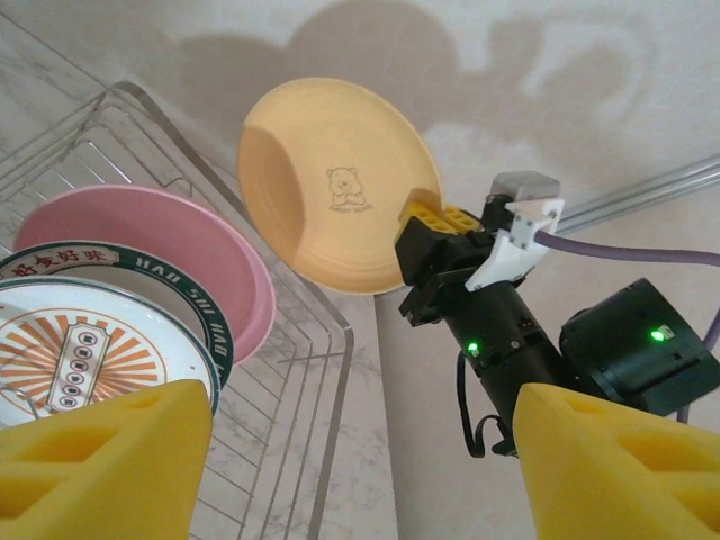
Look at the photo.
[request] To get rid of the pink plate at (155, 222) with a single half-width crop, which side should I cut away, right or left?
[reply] Left.
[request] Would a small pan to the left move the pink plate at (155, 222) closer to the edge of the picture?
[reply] No.
